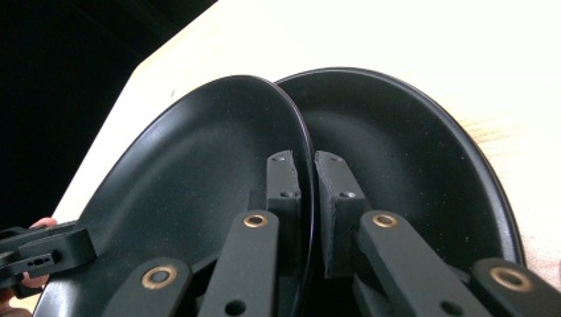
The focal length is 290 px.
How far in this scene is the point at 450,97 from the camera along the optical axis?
0.489 ft

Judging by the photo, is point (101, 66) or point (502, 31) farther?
point (101, 66)

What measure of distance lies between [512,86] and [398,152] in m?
0.063

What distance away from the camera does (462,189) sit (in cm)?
10.3

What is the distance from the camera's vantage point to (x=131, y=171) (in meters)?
0.229

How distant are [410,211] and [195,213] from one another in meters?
0.136

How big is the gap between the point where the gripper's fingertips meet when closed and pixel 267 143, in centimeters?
5.6

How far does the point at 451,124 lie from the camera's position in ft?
0.362

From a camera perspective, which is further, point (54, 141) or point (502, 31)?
point (54, 141)

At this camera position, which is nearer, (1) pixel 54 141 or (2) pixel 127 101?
(2) pixel 127 101

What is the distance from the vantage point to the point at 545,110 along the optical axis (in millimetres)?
119

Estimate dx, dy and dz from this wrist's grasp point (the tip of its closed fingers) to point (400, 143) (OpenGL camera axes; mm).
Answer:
(45, 13, -15)

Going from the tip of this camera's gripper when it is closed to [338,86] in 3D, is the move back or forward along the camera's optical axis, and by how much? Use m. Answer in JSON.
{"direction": "forward", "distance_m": 0.041}

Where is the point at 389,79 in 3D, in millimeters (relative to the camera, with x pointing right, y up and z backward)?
(50, 36, -131)

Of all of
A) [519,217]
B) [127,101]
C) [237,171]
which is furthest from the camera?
[127,101]

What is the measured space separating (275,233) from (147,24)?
162.4cm

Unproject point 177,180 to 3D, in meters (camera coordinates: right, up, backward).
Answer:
(-0.075, -0.016, -0.211)

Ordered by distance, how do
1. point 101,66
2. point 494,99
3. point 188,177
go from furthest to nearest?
point 101,66
point 188,177
point 494,99

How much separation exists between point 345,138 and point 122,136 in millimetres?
475

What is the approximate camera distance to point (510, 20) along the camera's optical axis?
5.84 inches

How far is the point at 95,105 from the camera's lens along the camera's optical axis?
48.78 inches

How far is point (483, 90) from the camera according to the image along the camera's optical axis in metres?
0.140

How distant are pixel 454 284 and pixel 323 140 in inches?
4.43

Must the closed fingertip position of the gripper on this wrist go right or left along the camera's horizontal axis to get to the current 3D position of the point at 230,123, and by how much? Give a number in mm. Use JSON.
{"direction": "left", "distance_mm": 42}

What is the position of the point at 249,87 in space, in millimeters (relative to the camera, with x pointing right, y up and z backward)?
(-19, 43, -177)

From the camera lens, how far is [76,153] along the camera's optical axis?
3.841ft

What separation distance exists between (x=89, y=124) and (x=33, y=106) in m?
0.191
